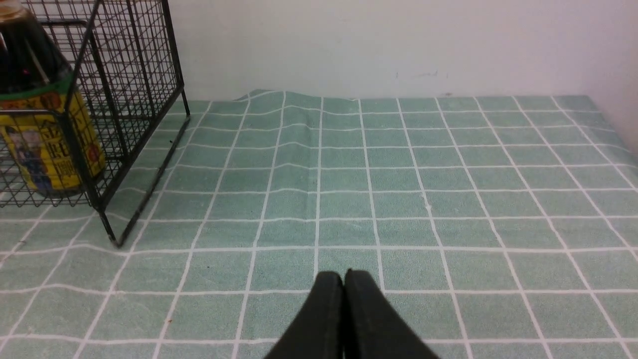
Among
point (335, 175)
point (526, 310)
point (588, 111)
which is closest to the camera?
point (526, 310)

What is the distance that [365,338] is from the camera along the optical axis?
0.269 feet

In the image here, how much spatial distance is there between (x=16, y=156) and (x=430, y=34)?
1.425ft

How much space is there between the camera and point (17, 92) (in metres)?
0.295

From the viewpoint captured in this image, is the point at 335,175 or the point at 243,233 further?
the point at 335,175

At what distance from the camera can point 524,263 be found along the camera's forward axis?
34.3cm

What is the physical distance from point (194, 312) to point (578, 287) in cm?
27.1

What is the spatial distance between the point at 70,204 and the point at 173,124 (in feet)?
0.526

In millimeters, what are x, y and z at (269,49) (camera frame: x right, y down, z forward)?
(-71, -166, 543)

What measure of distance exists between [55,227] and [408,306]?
0.301 metres

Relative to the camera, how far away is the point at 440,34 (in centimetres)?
53.6

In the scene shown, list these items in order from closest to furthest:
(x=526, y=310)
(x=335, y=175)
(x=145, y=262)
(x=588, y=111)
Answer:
(x=526, y=310), (x=145, y=262), (x=335, y=175), (x=588, y=111)

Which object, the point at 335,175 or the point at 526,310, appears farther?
the point at 335,175

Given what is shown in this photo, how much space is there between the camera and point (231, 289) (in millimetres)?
327

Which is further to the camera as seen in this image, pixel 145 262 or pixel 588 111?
pixel 588 111

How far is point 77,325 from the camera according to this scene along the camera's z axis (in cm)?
30.4

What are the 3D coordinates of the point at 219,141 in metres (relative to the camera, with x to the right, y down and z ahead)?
(-0.119, -0.051, 0.493)

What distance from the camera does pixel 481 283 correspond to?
328mm

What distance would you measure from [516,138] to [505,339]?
268 mm

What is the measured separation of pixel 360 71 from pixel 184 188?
26.5 cm

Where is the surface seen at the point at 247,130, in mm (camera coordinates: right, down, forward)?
(-92, -65, 512)

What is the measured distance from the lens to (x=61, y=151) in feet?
1.099

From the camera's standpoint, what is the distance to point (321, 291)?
0.330 ft
